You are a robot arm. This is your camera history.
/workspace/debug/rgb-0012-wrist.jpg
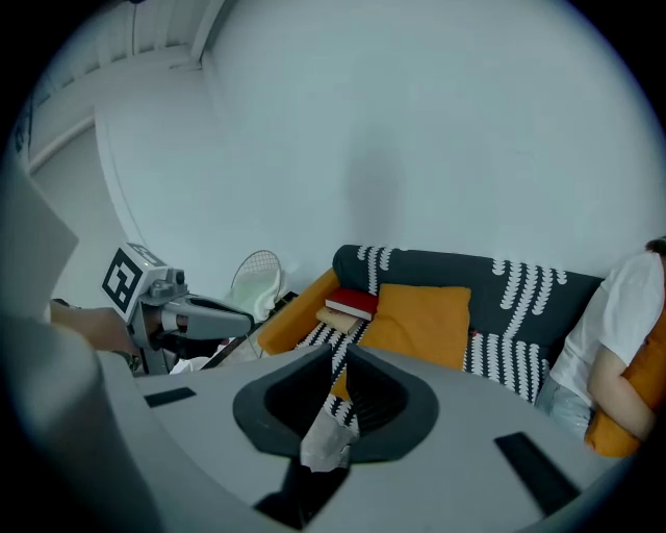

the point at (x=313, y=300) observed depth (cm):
81.5
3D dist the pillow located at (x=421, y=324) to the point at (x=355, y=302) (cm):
35.6
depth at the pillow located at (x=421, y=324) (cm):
46.6
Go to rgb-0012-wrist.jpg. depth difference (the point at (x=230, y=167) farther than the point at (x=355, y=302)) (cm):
38.9
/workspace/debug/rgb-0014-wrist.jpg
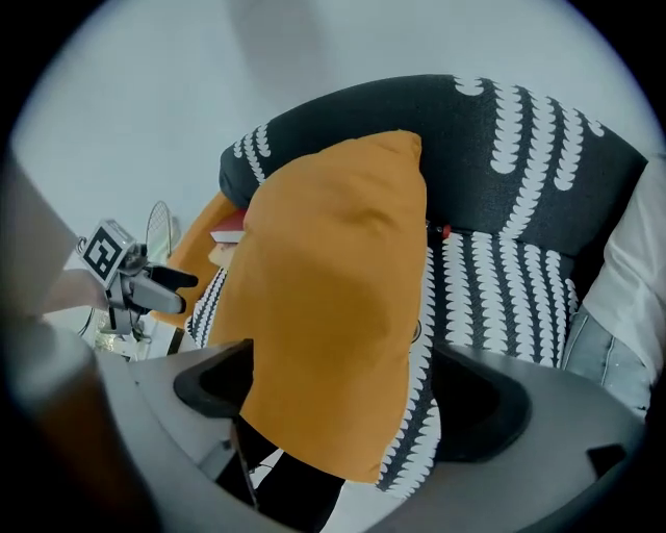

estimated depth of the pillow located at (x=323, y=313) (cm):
15.5
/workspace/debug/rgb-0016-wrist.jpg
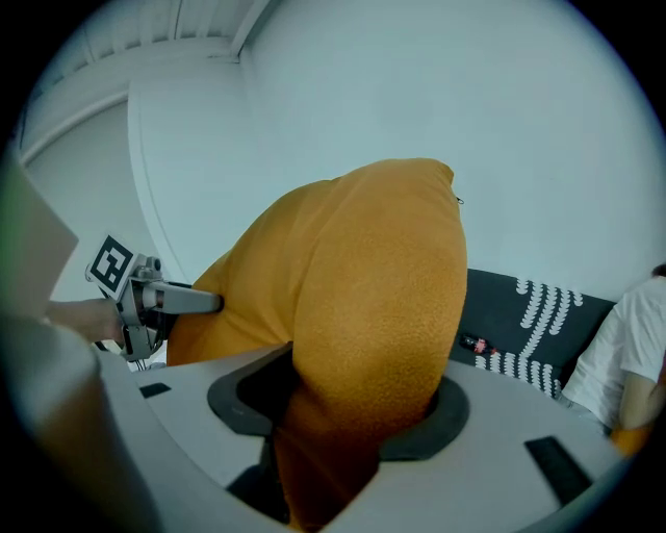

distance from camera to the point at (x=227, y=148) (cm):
92.7
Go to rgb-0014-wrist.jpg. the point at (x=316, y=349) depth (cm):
14.8
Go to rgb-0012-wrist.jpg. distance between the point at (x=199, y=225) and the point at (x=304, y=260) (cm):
90.9
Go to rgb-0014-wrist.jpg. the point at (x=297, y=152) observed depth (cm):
32.6
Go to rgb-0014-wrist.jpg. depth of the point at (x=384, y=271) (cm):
15.0
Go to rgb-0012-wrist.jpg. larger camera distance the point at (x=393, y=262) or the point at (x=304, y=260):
point at (x=304, y=260)
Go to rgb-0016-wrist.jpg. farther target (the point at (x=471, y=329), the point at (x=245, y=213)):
point at (x=245, y=213)
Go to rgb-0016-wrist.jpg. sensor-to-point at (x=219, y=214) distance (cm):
102.5
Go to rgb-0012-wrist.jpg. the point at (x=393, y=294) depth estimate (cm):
62.2
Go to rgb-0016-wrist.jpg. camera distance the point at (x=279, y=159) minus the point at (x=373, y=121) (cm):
46.8
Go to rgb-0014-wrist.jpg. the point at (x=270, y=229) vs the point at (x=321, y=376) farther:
point at (x=270, y=229)
